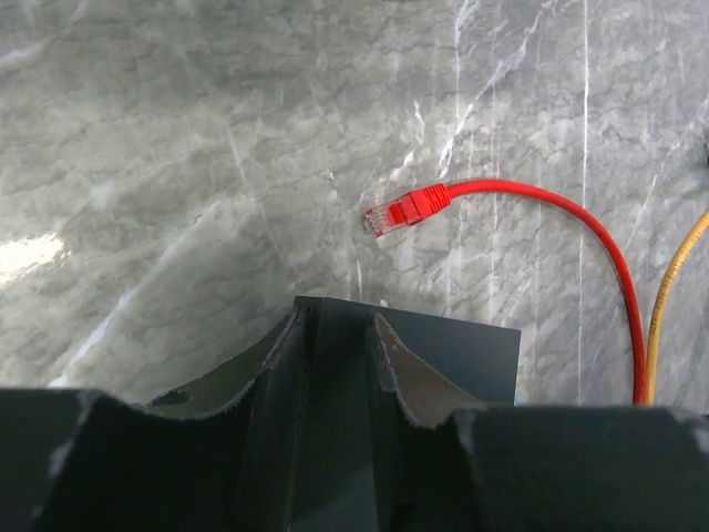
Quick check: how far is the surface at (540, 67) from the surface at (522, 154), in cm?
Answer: ~5.6 cm
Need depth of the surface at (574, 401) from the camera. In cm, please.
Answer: That's 24.9 cm.
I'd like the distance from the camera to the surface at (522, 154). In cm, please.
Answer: 23.5 cm or so.
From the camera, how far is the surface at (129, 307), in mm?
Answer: Looks like 139 mm.
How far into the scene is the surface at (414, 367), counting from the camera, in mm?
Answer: The camera is 95 mm from the surface at (414, 367).
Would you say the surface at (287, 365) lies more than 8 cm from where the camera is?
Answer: Yep
